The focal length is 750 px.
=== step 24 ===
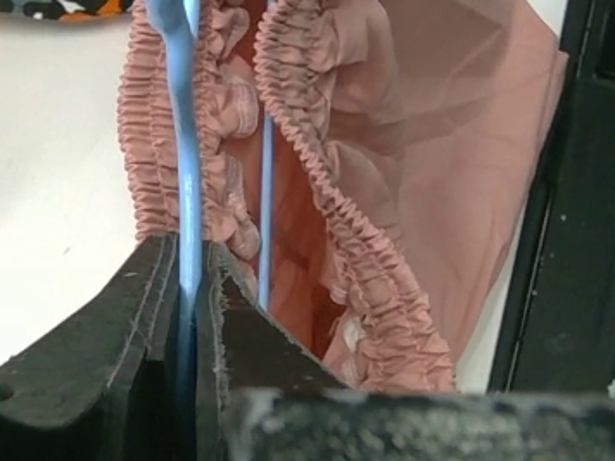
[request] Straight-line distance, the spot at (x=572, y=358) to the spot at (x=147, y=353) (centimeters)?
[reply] approximately 44.1 cm
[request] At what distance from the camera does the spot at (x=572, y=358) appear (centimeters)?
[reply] approximately 48.6 cm
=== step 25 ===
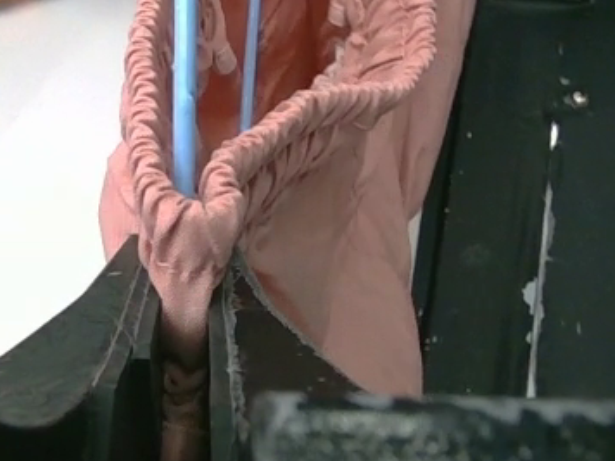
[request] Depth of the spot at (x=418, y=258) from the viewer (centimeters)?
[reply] approximately 49.5 cm
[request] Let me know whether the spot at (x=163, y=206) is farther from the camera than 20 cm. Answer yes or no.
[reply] no
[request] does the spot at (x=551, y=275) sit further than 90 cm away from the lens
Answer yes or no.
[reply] no
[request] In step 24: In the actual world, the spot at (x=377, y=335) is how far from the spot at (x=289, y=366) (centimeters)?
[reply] approximately 14.5 cm
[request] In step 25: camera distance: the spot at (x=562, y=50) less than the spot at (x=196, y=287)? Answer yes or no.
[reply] no
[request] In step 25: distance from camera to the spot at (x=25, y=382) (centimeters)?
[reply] approximately 7.5 cm
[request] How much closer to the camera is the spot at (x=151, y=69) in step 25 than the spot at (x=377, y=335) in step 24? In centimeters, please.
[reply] 8.8 cm
